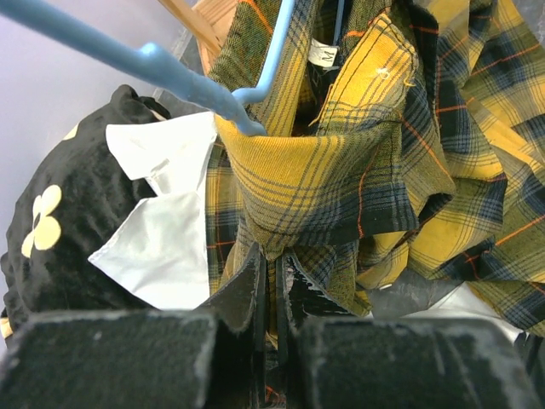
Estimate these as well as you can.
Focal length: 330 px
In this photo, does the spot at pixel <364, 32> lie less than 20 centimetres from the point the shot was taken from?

Yes.

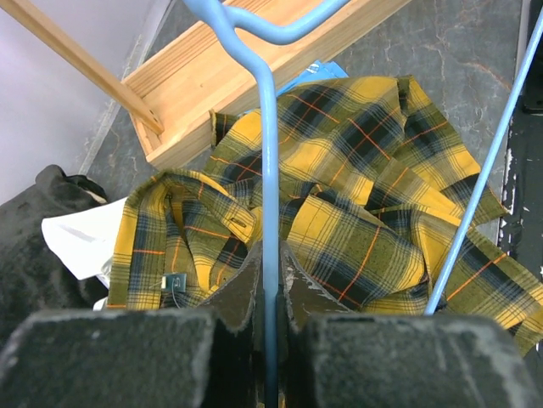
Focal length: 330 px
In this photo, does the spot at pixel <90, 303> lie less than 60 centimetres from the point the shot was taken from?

Yes.

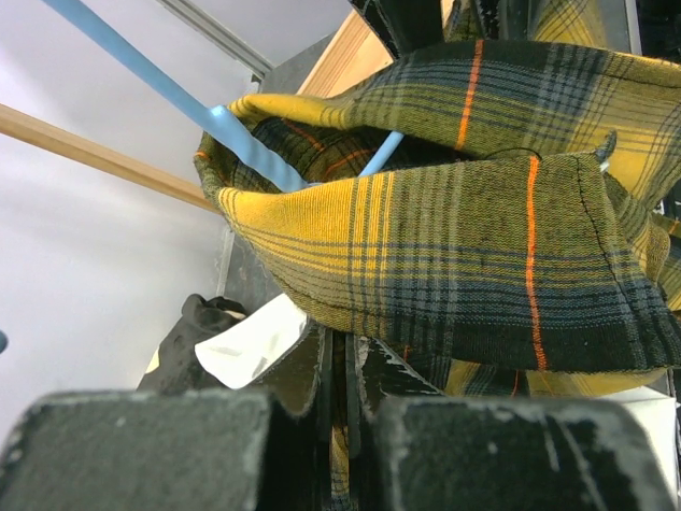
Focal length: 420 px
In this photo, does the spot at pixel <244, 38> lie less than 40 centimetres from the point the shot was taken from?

No.

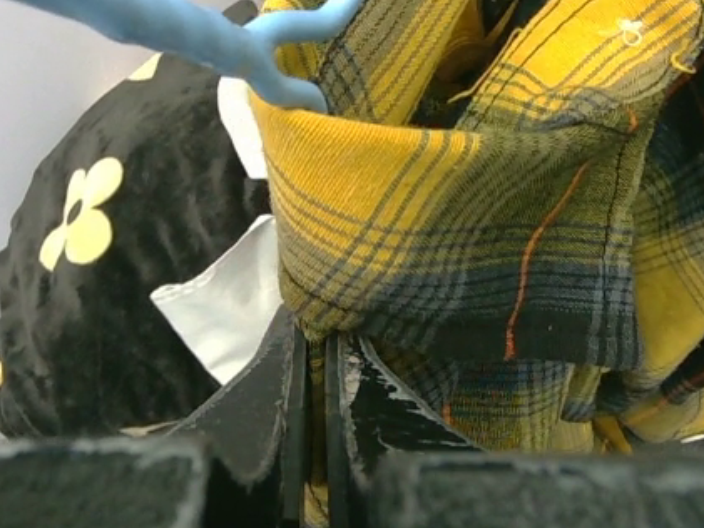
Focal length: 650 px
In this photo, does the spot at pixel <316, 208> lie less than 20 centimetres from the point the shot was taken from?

Yes.

